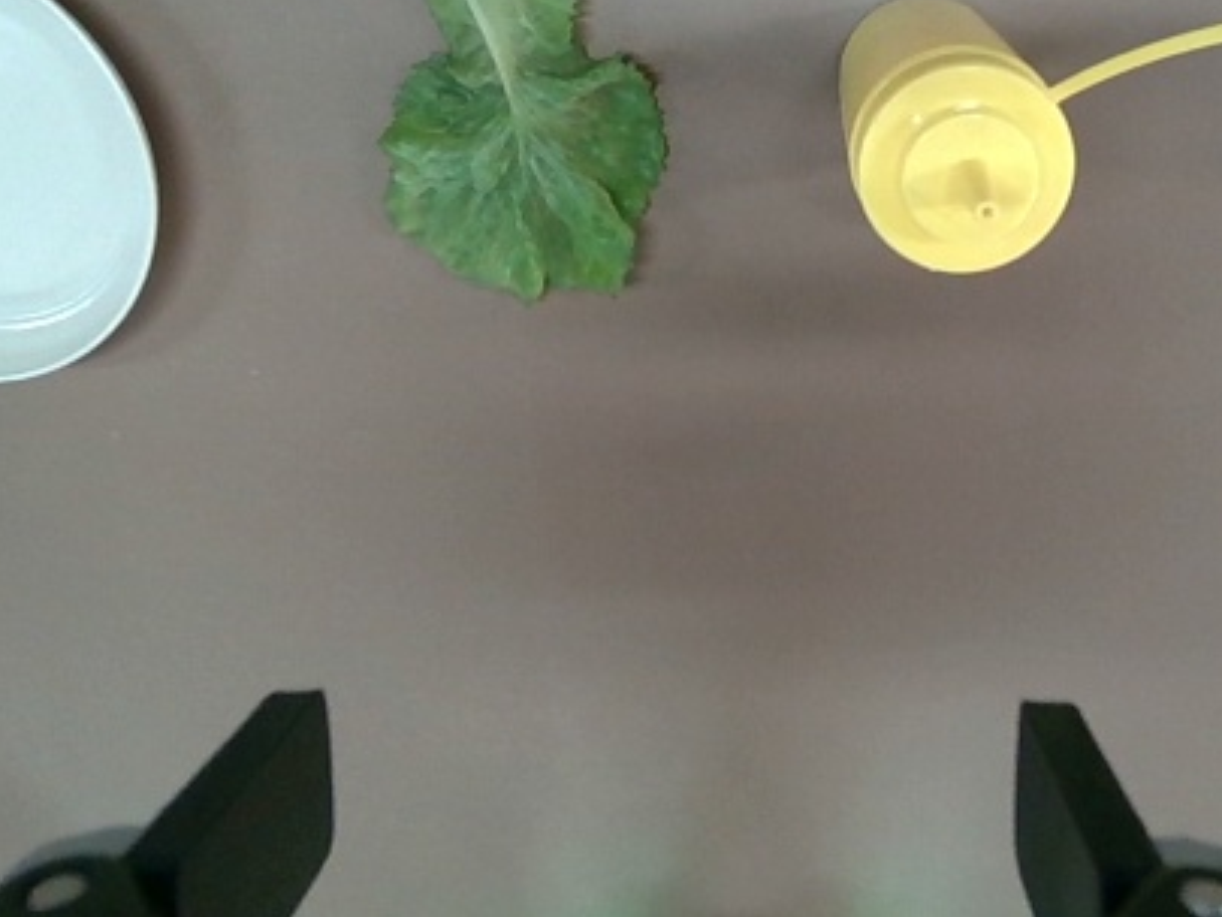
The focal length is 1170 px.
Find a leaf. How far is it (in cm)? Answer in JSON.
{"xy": [523, 143], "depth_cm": 47.9}
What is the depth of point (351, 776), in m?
0.629
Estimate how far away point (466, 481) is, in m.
0.560
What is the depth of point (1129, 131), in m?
0.485
